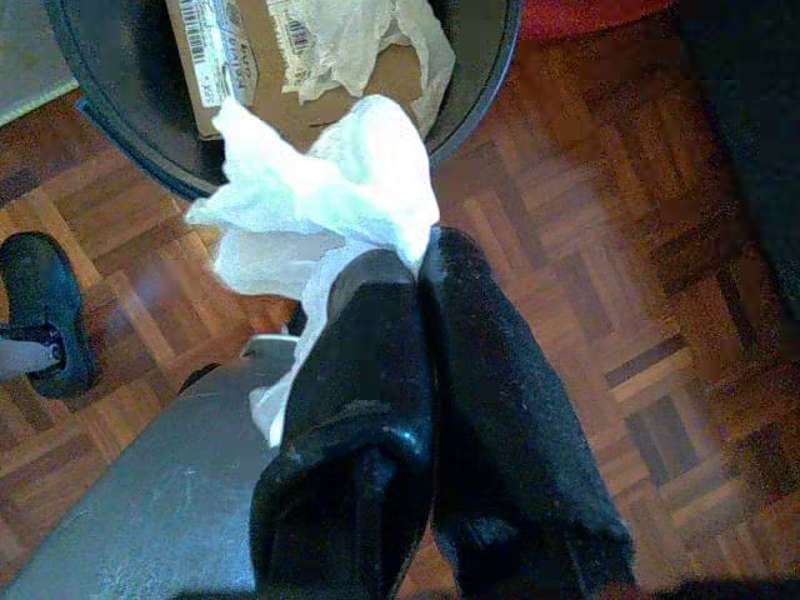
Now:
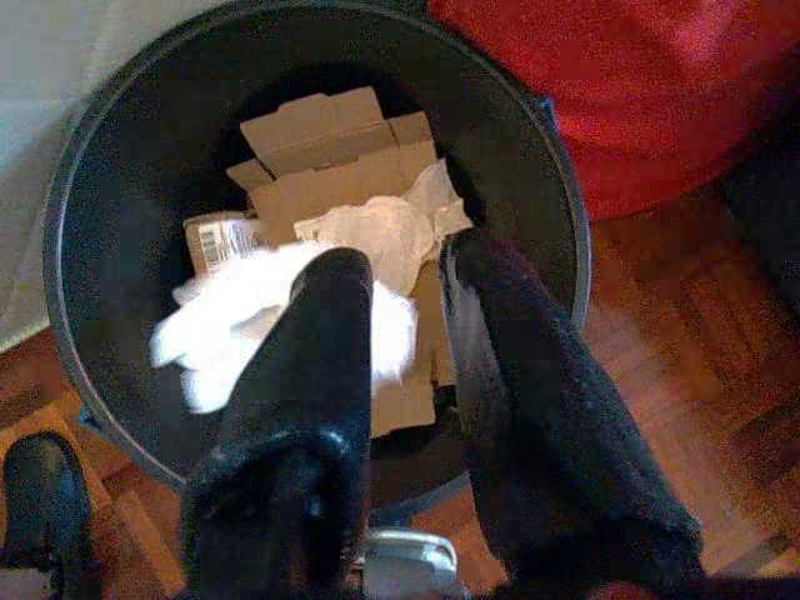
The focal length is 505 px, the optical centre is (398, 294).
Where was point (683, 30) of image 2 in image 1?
out of view
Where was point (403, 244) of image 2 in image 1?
[362, 20]
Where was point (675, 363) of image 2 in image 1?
[612, 185]
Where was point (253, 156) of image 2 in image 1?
out of view
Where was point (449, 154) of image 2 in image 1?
out of view
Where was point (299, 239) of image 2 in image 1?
[267, 14]
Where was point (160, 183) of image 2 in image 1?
out of view
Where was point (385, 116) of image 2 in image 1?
out of view
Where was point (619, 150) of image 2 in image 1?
out of view
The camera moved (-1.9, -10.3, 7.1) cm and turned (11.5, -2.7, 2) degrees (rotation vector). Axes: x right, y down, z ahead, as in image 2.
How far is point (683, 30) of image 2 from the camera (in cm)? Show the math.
In image 1: out of view, so can't triangulate
Depth by eye: about 22.9 cm
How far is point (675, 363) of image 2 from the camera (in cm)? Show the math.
In image 1: (612, 185)
Lens distortion: small
Corrected for the turn = (612, 185) rotated by (-11.5, 2.7, -2) degrees = (633, 279)
Shift in y = 279 - 363 = -84 px
Pixels from centre = 279 - 294 = -15 px
Depth = (focal length * move down - pixels from centre * move ahead) / shift = (505 * (-10.3) - (-15) * 7.1) / (-84) = (-5201.5 - (-106.5)) / (-84) = -5095 / (-84) = 60.7 cm
